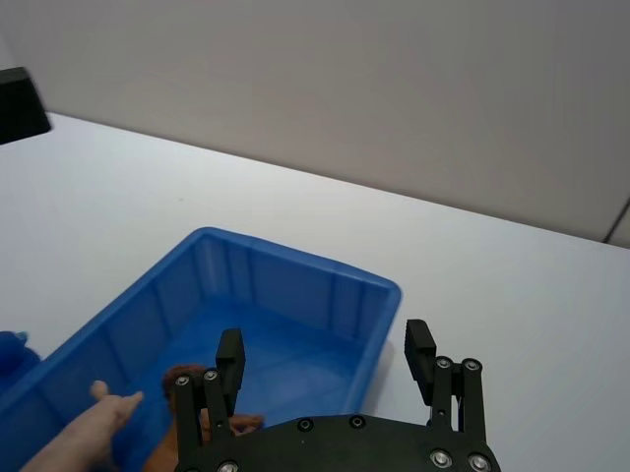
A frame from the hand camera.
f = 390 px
### depth of the spot at (455, 444)
A: 2 inches
B: 4 inches
C: 18 inches
D: 9 inches
B

### How much more distant from the viewpoint is the spot at (612, 246) than the spot at (21, 365)?
A: 6 inches
B: 10 inches
A

### Please compare the spot at (76, 385) and the spot at (198, 15) and say which is nearer to the camera.
A: the spot at (76, 385)
B: the spot at (198, 15)
A

### What is the depth value of the spot at (140, 250)?
A: 33 inches
B: 16 inches
C: 8 inches
D: 4 inches
B

### Find the distance between the spot at (580, 179) and the camera.
A: 4 inches
B: 6 inches
C: 10 inches
D: 17 inches
D

